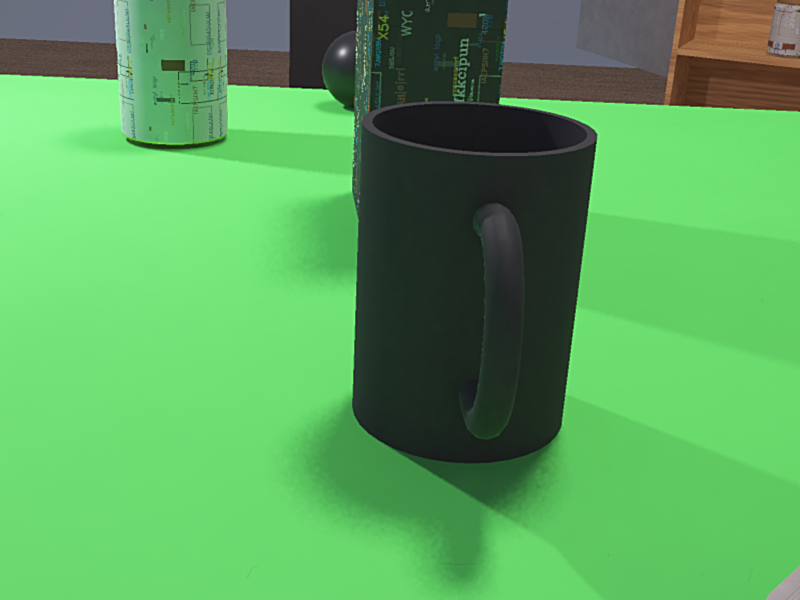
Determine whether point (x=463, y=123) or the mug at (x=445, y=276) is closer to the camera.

The mug at (x=445, y=276) is in front.

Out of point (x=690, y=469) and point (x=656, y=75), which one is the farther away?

Point (x=656, y=75).

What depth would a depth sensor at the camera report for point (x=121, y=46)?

It's 607 millimetres away.

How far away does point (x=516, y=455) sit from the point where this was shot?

I'd estimate 307 millimetres.

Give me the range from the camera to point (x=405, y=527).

About 272 millimetres.

